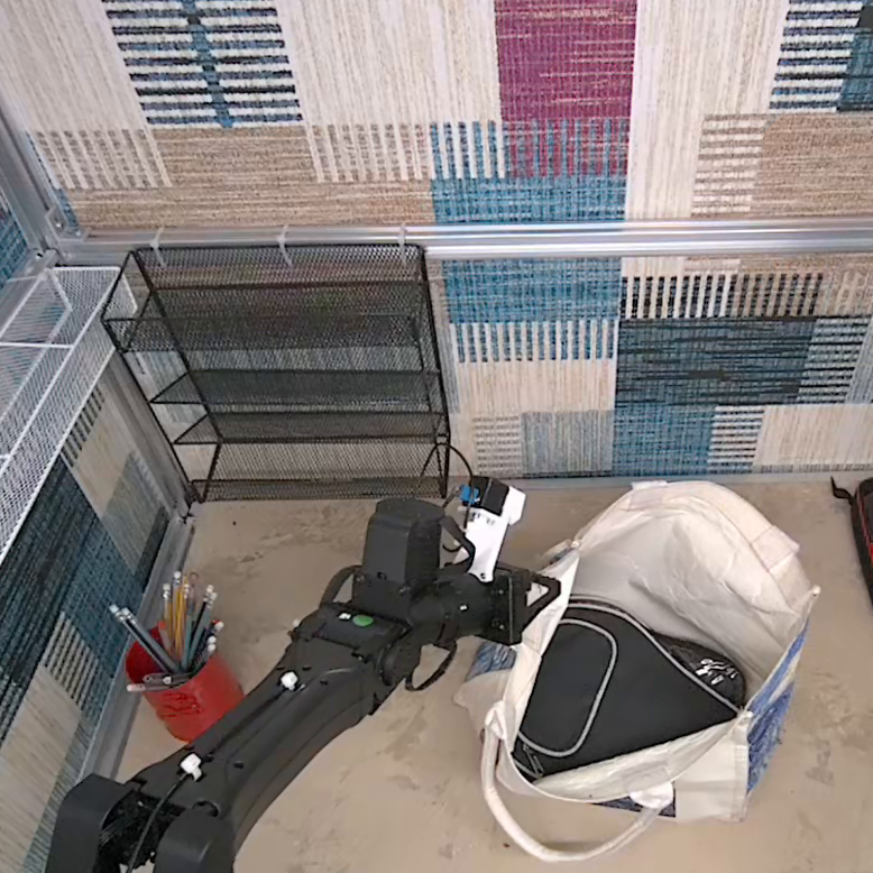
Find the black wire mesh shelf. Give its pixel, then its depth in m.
(262, 374), 1.113 m
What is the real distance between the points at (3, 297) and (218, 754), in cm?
64.7
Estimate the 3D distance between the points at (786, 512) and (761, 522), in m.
0.37
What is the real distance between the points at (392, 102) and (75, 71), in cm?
30.1
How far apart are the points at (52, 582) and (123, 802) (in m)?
0.61
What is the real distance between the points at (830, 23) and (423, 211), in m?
0.45
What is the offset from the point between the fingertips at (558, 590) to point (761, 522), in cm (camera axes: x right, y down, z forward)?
20.4, -6.8, 0.7
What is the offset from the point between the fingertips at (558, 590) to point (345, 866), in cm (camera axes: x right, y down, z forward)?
-22.1, 28.7, 3.7
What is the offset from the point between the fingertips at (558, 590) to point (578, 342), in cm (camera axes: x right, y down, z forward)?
2.6, -31.1, 24.7
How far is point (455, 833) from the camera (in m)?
0.91
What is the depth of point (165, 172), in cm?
90.0
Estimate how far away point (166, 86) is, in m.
0.83
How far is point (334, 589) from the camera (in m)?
0.69
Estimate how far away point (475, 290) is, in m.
1.03
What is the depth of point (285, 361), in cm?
111.0
